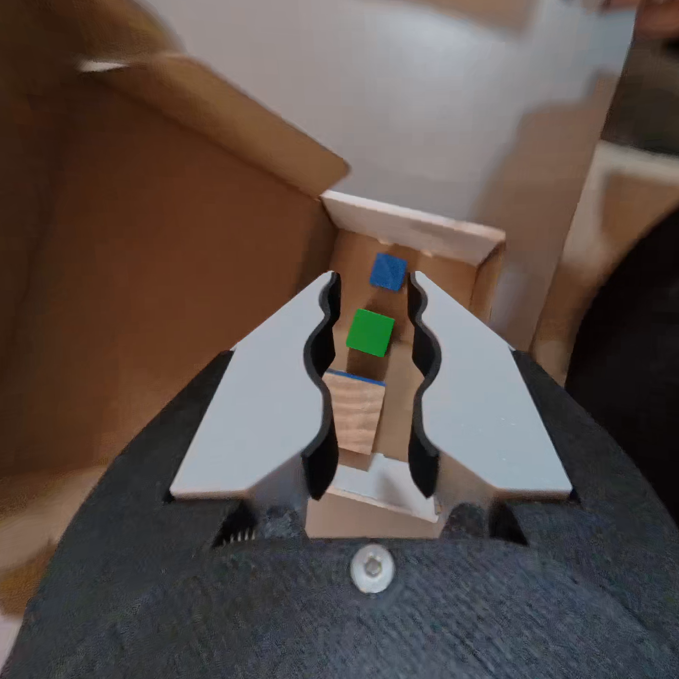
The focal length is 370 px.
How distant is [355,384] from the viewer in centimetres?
21.4

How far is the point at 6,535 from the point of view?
0.128 meters

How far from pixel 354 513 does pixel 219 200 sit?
206 millimetres

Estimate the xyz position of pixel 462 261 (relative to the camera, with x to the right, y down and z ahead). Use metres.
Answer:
(0.084, -0.053, 0.236)

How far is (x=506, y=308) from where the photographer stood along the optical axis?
0.781 ft

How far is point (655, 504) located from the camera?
0.058 meters

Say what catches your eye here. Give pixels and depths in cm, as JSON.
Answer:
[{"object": "open brown mailer box", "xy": [415, 227], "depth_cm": 20.4}, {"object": "box lid", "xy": [106, 258], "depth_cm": 14.8}, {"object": "tall cardboard panel", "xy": [169, 235], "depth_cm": 16.0}, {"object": "blue cube", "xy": [388, 271], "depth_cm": 22.9}, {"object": "green cube", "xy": [370, 332], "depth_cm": 22.5}]

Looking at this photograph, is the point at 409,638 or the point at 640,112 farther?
the point at 640,112

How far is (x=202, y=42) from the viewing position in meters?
0.269

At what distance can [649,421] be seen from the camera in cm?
23.9

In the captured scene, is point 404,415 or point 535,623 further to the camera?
point 404,415

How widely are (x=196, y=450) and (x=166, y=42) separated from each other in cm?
12.2

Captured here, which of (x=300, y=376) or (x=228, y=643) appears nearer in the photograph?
(x=228, y=643)

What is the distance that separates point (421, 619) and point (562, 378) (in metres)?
0.325

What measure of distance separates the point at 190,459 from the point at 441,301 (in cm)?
8.0

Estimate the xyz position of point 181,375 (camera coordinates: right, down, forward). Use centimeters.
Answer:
(-6.9, 1.5, 17.7)

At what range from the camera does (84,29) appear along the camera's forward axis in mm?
113

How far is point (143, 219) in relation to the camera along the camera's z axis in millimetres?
153
